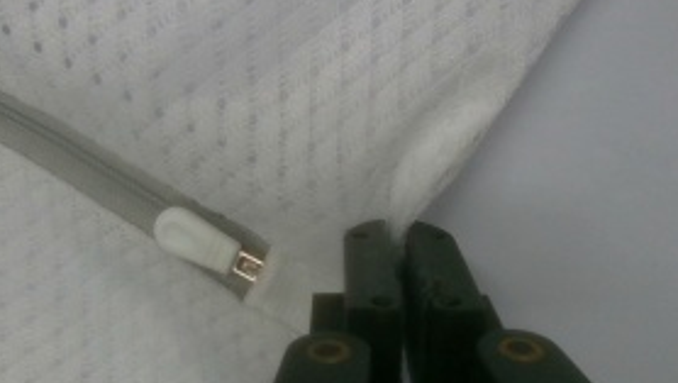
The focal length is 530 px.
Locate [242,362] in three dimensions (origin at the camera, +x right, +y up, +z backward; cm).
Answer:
(-2.4, -4.2, -12.8)

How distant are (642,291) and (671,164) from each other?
28mm

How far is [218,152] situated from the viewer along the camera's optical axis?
0.133m

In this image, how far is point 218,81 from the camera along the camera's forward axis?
13.0 centimetres

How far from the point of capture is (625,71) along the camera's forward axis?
112mm

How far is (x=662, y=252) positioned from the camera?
0.369 feet

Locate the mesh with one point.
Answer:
[196,54]

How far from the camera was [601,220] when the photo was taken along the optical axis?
0.114 meters

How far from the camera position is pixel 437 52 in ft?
0.330

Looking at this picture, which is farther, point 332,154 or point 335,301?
point 332,154

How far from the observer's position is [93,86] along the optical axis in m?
0.135

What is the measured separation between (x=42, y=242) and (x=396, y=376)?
4.40 inches

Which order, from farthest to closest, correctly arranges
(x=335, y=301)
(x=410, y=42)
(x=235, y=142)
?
(x=235, y=142), (x=410, y=42), (x=335, y=301)

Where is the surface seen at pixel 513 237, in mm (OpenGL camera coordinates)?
(39, -10, -117)

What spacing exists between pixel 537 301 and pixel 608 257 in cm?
1.8

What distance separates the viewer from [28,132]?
140 mm

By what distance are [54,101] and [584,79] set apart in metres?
0.127

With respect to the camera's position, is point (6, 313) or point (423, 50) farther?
point (6, 313)
